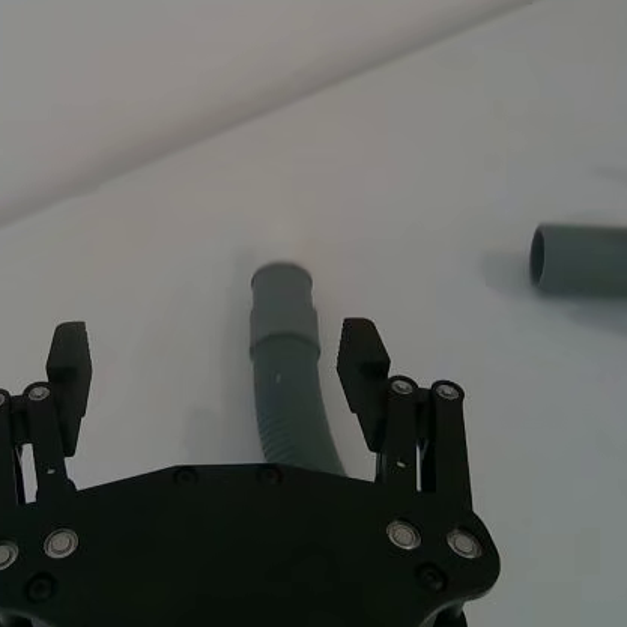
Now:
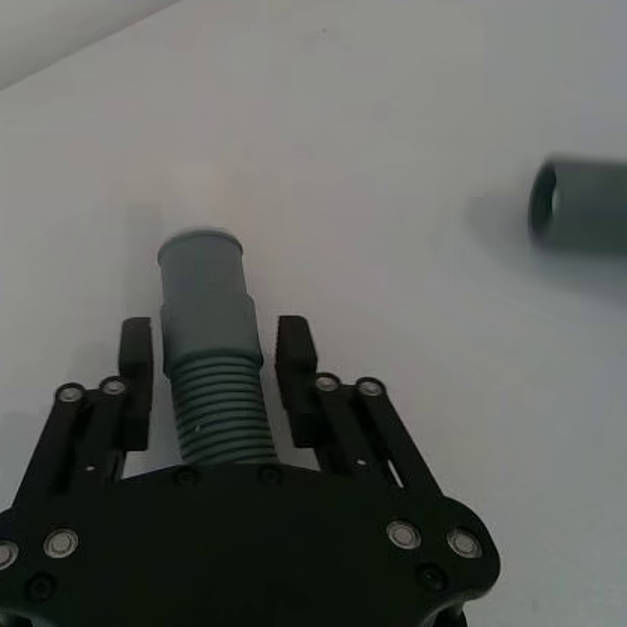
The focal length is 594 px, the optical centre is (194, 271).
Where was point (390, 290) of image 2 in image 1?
[416, 322]
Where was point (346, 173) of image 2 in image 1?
[391, 240]
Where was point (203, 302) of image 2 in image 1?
[277, 307]
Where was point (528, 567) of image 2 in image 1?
[499, 511]
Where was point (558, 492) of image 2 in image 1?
[529, 466]
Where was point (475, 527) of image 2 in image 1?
on the gripper
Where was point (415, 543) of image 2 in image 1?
on the gripper
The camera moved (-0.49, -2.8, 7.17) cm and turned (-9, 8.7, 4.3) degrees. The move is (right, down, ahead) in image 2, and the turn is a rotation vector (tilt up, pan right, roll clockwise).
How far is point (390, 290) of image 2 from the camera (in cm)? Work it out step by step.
In image 1: (416, 322)
Lens distortion: small
With the camera's turn undone = (416, 322) rotated by (9, -8.7, -4.3) degrees = (318, 215)
Shift in y = 215 − 290 = -75 px
Pixels from centre = 215 − 271 = -56 px
Depth = (focal length × move down − pixels from centre × move ahead) / shift = (594 × (-2.8) − (-56) × 7.17) / (-75) = (-1663.2 − (-401.52)) / (-75) = -1261.68 / (-75) = 16.8 cm
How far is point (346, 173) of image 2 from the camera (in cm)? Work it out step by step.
In image 1: (391, 240)
Lens distortion: small
With the camera's turn undone = (391, 240) rotated by (9, -8.7, -4.3) degrees = (292, 136)
Shift in x = 292 − 346 = -54 px
Pixels from centre = 292 − 194 = 98 px
Depth = (focal length × move right − pixels from centre × move ahead) / shift = (594 × (-0.49) − 98 × 7.17) / (-54) = (-291.06 − 702.66) / (-54) = -993.72 / (-54) = 18.4 cm
